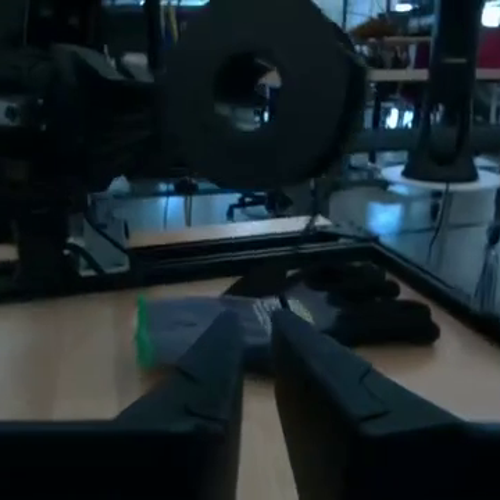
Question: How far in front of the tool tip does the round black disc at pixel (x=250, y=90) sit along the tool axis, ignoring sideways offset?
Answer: Close to 0.080 metres.

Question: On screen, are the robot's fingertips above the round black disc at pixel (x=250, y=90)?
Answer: No.

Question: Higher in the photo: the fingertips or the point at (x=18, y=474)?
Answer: In the photo, the fingertips appear higher than the point at (x=18, y=474).

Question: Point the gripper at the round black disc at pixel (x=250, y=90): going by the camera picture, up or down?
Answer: Up, in the camera frame.

